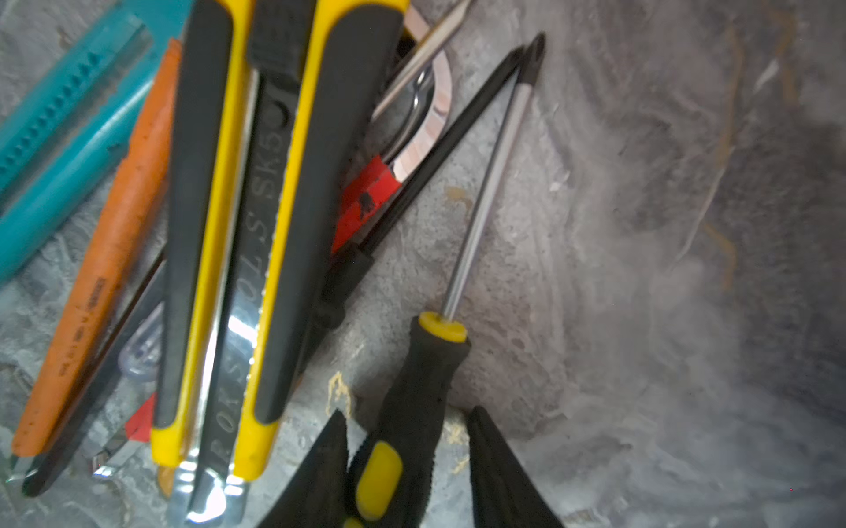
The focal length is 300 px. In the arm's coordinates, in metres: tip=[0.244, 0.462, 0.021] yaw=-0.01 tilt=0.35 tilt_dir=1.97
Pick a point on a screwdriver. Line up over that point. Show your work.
Screwdriver: at (389, 482)
Spot straight below the gripper: (398, 427)
Gap right in the picture ≈ 0.000 m
Gap up in the picture ≈ 0.000 m
Picture right, in the arm's axes = (cos(yaw), sin(yaw)) = (cos(-0.01), sin(-0.01)) = (1.000, -0.010)
Picture up, in the arm's axes = (-sin(yaw), cos(yaw)) = (0.010, 1.000)
Move = gap right · picture right + gap up · picture up = 0.000 · (1.000, -0.010) + 0.000 · (0.010, 1.000) = (0.000, 0.000) m
Goal = tip + move = (0.244, 0.462) + (0.000, 0.000) = (0.244, 0.462) m
Distance to move = √(0.000² + 0.000²) = 0.000 m
Lined up before moving (within 0.02 m)? 0.000 < 0.02, so yes
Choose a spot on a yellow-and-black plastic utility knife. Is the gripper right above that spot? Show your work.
Yellow-and-black plastic utility knife: at (286, 64)
Spot straight below the gripper: (398, 427)
Gap right in the picture ≈ -0.018 m
Gap up in the picture ≈ 0.090 m
Picture right, in the arm's axes = (cos(yaw), sin(yaw)) = (cos(-0.01), sin(-0.01)) = (1.000, -0.010)
Picture up, in the arm's axes = (-sin(yaw), cos(yaw)) = (0.010, 1.000)
Move = gap right · picture right + gap up · picture up = -0.018 · (1.000, -0.010) + 0.090 · (0.010, 1.000) = (-0.017, 0.090) m
Goal = tip + move = (0.244, 0.462) + (-0.017, 0.090) = (0.227, 0.552) m
Distance to move = √((-0.017)² + 0.090²) = 0.092 m
Lined up (within 0.02 m)? 0.092 ≥ 0.02, so no
